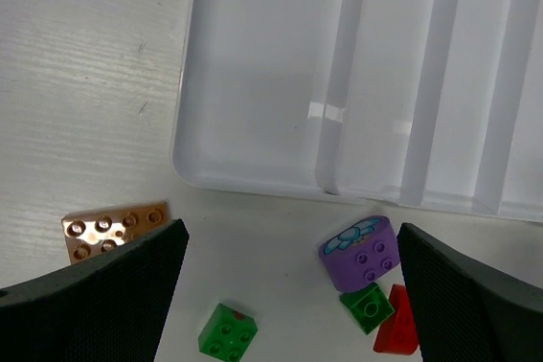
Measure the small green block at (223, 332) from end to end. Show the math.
Physical size ≈ 3.5 cm
Edges: (207, 323), (247, 347)
Size in the image = √((247 − 207)² + (347 − 323)²) = 47 px
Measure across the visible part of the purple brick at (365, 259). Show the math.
Physical size ≈ 4.6 cm
Edges: (347, 229), (377, 278)
Size in the image = √((377 − 347)² + (278 − 229)²) = 57 px
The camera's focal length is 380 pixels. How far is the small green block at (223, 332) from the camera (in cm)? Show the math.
Distance from the camera = focal length × physical size ÷ size in the image = 380 × 3.5 ÷ 47 = 28.3 cm
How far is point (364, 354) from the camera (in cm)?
33.4
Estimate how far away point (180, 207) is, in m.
0.266
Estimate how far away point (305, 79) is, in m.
0.281
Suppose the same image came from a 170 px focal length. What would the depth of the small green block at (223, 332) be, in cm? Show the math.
Distance from the camera = focal length × physical size ÷ size in the image = 170 × 3.5 ÷ 47 = 12.7 cm
